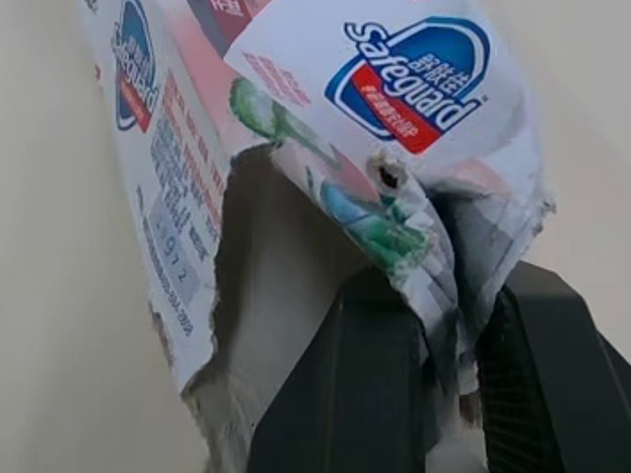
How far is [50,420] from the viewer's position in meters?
0.092

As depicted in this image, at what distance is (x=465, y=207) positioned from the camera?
0.284 ft

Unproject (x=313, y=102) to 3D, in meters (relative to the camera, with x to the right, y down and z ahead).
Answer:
(0.000, -0.020, 0.102)

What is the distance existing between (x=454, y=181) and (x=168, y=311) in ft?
0.143

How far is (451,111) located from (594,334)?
4.3cm

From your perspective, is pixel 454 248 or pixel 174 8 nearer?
pixel 454 248

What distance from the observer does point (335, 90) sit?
10.5 centimetres

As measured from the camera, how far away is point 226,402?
0.087 m

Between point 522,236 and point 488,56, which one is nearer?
point 522,236

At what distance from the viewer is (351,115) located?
0.099 metres

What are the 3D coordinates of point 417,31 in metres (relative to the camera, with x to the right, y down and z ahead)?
(0.017, -0.035, 0.116)

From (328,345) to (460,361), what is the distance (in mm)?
16

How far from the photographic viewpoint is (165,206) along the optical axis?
11.4 centimetres

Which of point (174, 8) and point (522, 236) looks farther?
point (174, 8)

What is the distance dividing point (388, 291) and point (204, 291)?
1.46 inches

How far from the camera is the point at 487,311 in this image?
79mm

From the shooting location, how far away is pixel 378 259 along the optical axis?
2.98 inches

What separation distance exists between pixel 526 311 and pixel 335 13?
68 mm

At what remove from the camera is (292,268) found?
9.6 centimetres

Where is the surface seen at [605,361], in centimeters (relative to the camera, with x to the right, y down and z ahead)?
(3.0, 1.3, 6.9)

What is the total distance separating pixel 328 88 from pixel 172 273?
37 mm
